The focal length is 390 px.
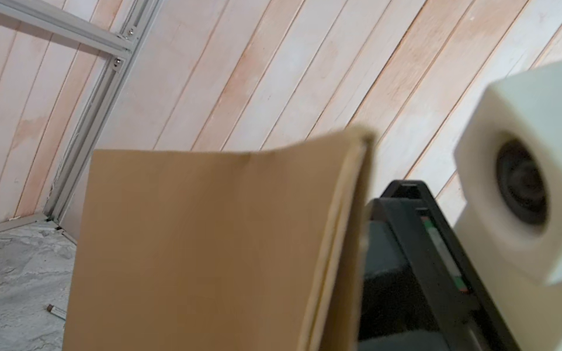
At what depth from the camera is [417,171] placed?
755mm

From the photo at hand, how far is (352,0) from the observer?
2.443ft

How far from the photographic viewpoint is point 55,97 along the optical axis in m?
0.686

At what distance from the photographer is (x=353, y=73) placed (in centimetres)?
75.5

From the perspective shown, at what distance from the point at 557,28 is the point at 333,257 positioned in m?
0.810

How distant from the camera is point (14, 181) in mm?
684

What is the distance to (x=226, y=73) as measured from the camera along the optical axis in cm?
77.5

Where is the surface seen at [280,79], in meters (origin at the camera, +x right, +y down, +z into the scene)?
(-0.006, -0.169, 0.768)

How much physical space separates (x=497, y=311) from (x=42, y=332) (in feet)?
1.989

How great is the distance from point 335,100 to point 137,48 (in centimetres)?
40.4

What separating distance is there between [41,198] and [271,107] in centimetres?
51.5

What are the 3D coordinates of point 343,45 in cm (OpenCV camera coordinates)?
(11.0, -21.9, 75.3)

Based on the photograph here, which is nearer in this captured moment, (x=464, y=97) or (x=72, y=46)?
(x=72, y=46)

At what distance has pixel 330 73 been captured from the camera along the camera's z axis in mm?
760

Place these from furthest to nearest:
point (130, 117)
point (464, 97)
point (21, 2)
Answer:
point (130, 117), point (464, 97), point (21, 2)

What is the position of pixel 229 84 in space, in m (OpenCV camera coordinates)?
(-0.105, -0.164, 0.777)

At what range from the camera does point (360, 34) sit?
74.8cm

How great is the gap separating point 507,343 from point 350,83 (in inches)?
26.30

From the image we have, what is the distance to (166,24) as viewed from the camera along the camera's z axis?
0.774 meters

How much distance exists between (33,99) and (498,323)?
2.392 feet

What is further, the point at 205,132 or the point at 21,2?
the point at 205,132

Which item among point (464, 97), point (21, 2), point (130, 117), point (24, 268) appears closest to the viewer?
point (21, 2)

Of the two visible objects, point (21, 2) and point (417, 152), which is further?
point (417, 152)
